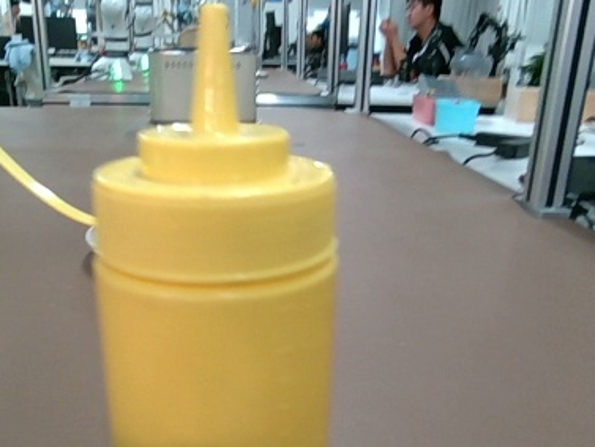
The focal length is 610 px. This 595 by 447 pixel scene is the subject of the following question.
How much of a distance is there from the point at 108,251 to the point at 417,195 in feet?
2.483

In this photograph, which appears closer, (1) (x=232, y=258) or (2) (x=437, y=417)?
(1) (x=232, y=258)

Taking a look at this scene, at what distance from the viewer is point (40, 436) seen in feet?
0.988

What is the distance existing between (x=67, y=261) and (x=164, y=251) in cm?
47.1

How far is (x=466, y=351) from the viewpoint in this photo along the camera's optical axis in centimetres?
41.5

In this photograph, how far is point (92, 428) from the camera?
0.311 metres

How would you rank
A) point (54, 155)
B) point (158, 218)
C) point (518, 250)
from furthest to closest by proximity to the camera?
point (54, 155)
point (518, 250)
point (158, 218)

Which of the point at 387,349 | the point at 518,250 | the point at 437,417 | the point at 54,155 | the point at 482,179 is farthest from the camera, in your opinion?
the point at 54,155

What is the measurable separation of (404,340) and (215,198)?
33.1cm

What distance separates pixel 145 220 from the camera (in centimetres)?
12.4

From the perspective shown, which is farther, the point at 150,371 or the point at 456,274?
the point at 456,274

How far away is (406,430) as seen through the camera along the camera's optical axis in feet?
1.061

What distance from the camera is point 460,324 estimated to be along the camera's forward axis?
458 millimetres

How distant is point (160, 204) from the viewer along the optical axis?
0.122 metres

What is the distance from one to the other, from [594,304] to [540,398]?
0.180 meters

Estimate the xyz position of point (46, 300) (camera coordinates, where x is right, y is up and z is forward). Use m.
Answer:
(-0.199, -0.061, 0.470)

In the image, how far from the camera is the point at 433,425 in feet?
1.076

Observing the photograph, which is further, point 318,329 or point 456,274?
point 456,274

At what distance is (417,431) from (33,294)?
1.061 feet

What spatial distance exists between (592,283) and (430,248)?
15.3 cm

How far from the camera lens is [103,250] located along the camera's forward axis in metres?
0.133

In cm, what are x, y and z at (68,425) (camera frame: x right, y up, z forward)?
(-12.2, -10.8, 31.1)

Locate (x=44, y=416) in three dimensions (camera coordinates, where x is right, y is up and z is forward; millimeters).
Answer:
(-138, -105, 319)
